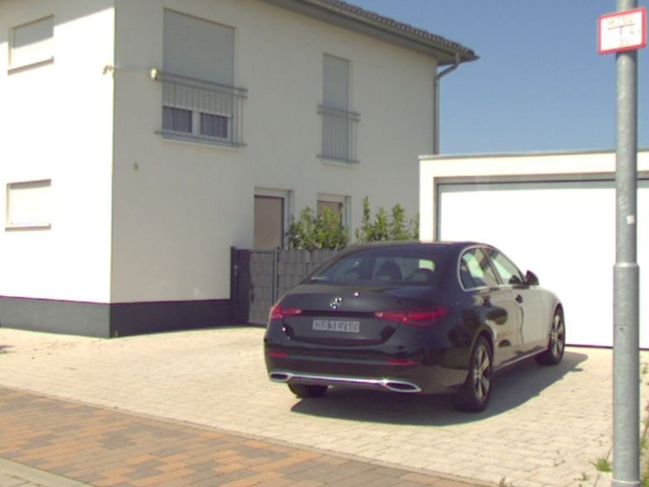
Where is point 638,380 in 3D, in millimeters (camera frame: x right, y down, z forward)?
(3069, 1303, 8690)

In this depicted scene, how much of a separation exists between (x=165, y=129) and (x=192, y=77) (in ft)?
3.25

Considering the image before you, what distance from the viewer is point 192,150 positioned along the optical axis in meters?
14.0

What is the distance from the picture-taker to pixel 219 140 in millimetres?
14533

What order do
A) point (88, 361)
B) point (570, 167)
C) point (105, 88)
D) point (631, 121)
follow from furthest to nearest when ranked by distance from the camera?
point (105, 88) > point (570, 167) > point (88, 361) > point (631, 121)

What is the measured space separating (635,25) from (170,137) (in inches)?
401

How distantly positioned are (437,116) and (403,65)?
4.72 feet

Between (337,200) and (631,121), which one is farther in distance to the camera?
(337,200)

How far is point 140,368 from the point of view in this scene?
32.9ft

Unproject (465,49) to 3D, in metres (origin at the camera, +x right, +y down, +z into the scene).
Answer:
(3.13, -4.20, 19.48)

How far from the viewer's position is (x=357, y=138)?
17438 mm

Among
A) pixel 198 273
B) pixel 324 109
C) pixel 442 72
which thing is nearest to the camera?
pixel 198 273

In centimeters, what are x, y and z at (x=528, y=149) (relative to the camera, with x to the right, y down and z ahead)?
(268, -120, 1153)

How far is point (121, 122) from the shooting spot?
1290cm

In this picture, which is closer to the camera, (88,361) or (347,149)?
(88,361)

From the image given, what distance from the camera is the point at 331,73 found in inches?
664

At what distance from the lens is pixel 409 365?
6708 millimetres

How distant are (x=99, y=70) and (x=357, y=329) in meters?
7.46

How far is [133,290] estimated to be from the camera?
13.1m

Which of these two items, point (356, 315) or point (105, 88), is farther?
point (105, 88)

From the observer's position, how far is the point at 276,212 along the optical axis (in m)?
19.8

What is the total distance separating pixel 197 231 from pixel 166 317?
1.47 m

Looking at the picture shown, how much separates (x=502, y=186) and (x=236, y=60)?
548 centimetres
